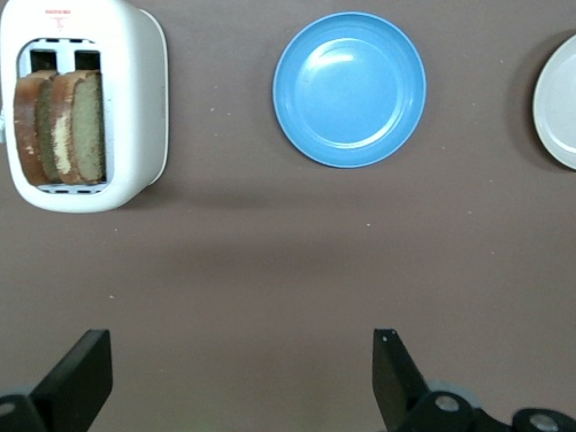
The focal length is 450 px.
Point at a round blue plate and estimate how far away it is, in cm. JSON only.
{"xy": [351, 79], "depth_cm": 58.7}
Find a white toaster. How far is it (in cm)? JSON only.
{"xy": [64, 28], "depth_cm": 41.4}
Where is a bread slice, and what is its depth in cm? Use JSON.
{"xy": [77, 130], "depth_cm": 39.1}
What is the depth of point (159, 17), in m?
0.570
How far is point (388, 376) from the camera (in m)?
0.129
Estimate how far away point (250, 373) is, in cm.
66.9
